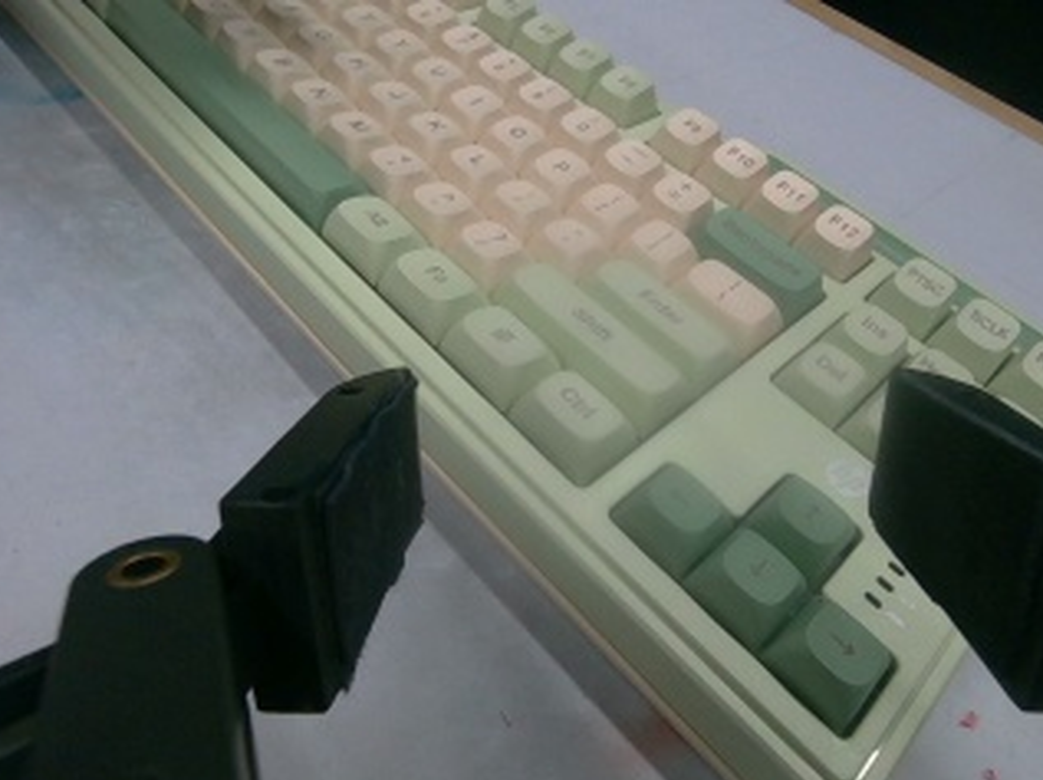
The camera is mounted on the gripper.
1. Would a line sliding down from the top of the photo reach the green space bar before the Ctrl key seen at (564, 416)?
yes
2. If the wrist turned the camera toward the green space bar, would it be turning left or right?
left
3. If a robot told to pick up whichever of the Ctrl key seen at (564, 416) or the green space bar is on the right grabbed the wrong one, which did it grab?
the green space bar
